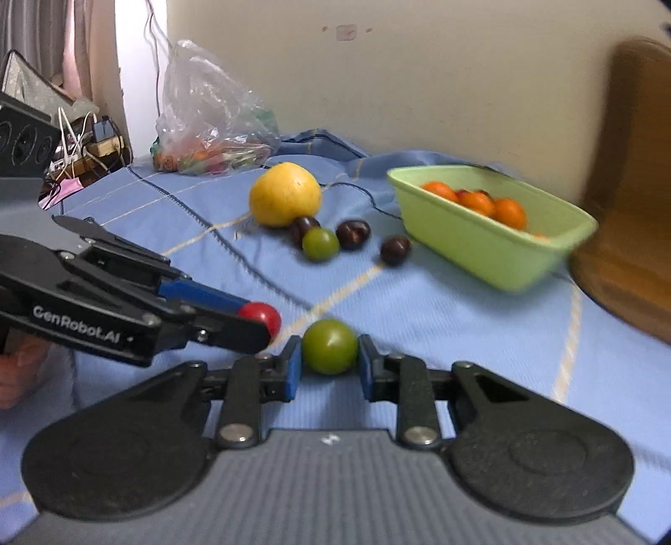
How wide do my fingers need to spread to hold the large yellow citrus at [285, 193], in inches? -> about 2.5 in
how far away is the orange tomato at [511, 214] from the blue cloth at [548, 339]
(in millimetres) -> about 138 mm
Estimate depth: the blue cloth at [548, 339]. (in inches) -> about 6.5 in
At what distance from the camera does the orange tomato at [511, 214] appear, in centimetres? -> about 25.8 cm
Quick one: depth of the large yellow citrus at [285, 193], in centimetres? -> about 24.4 cm
